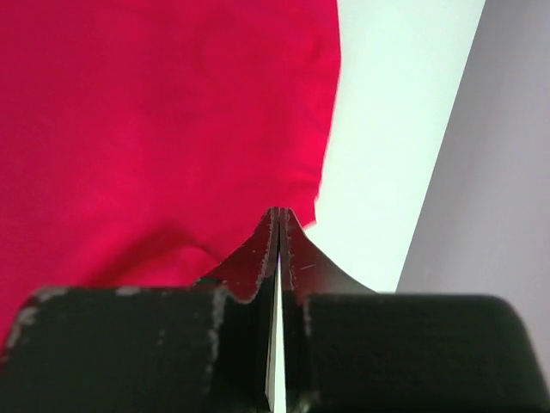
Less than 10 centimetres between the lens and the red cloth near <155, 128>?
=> No
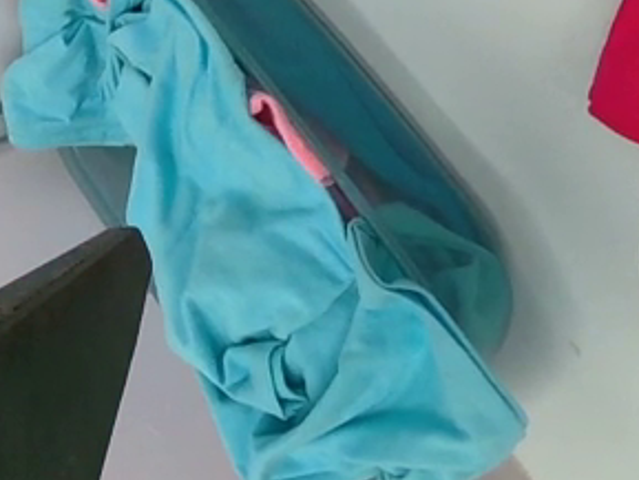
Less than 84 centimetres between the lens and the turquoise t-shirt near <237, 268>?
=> Yes
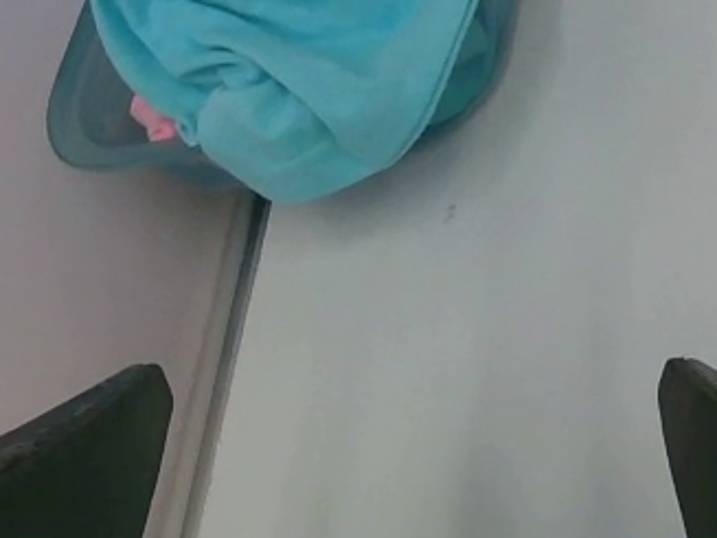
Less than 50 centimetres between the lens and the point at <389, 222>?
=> Yes
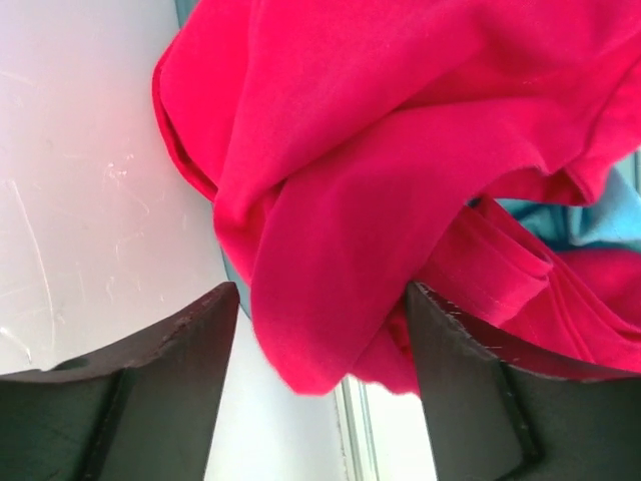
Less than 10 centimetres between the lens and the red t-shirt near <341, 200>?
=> No
